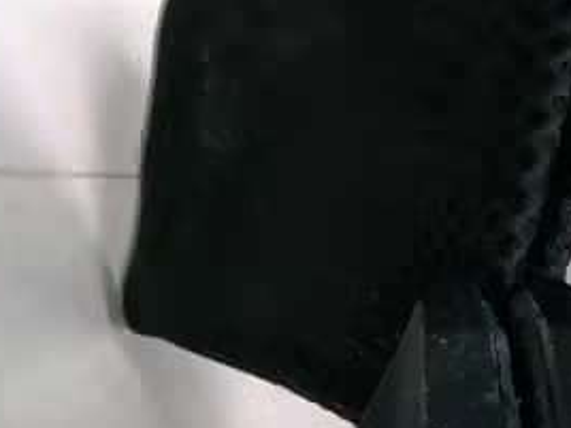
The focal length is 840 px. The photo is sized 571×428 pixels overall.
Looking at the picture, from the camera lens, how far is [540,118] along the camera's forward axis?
92 millimetres

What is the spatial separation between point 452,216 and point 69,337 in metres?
0.146

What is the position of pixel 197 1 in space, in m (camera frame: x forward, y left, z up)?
(0.192, 0.019, 0.047)

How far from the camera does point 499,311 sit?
0.285 ft

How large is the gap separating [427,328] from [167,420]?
15.5 cm

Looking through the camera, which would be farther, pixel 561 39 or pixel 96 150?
pixel 96 150

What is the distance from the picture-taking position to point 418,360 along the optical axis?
7.3cm

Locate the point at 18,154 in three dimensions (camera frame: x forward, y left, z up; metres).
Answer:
(0.252, 0.074, 0.017)

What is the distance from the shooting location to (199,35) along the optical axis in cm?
18.9

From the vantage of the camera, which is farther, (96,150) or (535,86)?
(96,150)

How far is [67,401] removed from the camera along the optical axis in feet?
0.693

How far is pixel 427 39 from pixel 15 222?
15.8 centimetres

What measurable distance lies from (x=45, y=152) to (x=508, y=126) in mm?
189

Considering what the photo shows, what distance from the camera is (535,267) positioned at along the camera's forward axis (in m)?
0.094

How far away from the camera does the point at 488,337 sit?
7.5 centimetres

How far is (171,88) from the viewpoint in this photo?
0.652 ft

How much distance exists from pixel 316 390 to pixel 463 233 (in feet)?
0.153

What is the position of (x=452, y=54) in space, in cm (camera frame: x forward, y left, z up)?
(10.4, -2.1, 2.0)

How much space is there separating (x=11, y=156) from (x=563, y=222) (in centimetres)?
19.0

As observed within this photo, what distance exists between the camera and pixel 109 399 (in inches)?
8.52
